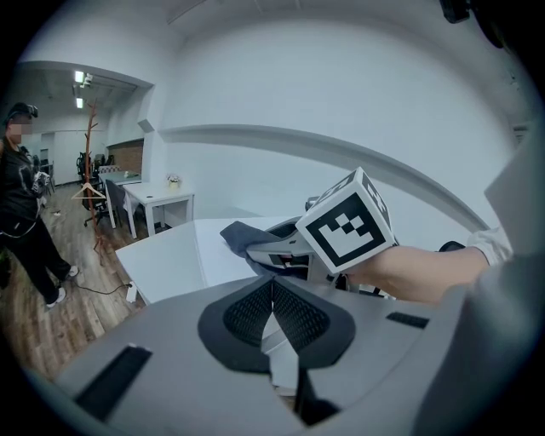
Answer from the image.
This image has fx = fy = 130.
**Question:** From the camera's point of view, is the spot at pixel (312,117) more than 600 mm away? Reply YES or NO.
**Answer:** YES.

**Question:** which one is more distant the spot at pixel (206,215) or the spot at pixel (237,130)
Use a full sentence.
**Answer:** Comparing the spot at pixel (237,130) and the spot at pixel (206,215), the more distant object is the spot at pixel (206,215).

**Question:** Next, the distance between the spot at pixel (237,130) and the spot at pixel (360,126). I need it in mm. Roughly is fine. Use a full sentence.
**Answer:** Taking depth into account, the spot at pixel (237,130) and the spot at pixel (360,126) are 1009 mm apart.

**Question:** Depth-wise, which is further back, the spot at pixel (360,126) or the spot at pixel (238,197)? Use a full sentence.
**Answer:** Of the spot at pixel (360,126) and the spot at pixel (238,197), the camera is farther from the spot at pixel (238,197).

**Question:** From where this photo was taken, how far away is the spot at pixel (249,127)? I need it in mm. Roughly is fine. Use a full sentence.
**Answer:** From where the picture was taken, the spot at pixel (249,127) is about 914 mm away.

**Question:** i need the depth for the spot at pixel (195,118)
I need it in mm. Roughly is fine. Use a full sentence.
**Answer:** The camera is separated from the spot at pixel (195,118) by 973 mm.

